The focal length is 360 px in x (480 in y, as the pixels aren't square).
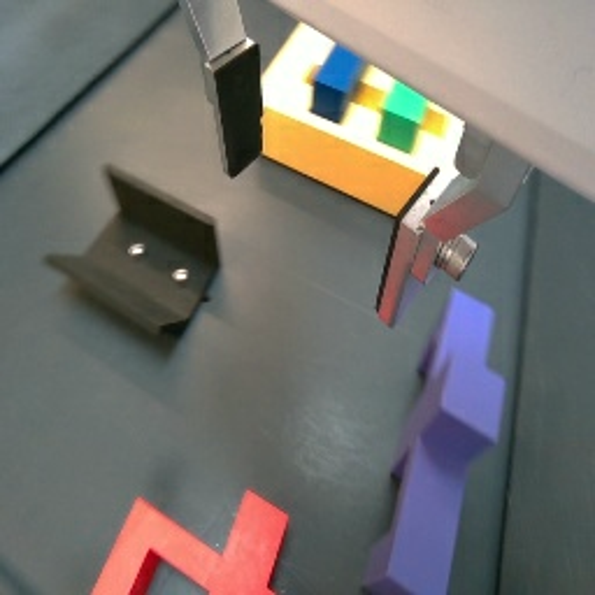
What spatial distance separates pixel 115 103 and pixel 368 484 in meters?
0.443

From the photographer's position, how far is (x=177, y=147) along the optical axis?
424mm

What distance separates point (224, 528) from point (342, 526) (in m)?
0.084

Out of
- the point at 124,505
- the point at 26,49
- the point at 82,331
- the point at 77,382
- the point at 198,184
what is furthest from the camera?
the point at 26,49

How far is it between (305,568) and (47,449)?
204 mm

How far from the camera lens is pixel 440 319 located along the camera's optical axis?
276mm

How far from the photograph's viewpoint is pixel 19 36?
422 millimetres

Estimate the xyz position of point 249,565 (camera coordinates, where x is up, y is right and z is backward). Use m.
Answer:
(-0.123, -0.025, -0.220)

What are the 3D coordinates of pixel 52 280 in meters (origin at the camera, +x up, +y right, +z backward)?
(0.012, -0.224, -0.338)

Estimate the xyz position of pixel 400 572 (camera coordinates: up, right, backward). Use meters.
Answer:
(-0.108, 0.058, -0.188)

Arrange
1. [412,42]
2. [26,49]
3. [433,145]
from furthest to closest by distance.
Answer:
[26,49]
[433,145]
[412,42]

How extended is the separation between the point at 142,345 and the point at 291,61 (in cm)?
28.4

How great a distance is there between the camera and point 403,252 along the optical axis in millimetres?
118

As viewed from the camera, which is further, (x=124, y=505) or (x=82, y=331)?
(x=82, y=331)

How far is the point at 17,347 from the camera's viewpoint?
308 millimetres

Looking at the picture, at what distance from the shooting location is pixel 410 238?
11.2 centimetres

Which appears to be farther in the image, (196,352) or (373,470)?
(196,352)

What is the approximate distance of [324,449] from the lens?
281mm

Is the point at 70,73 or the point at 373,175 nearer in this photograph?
the point at 373,175

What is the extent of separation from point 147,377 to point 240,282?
0.341ft

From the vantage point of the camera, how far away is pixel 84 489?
0.263m

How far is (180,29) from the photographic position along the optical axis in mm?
535

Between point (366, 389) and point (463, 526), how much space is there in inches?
3.98
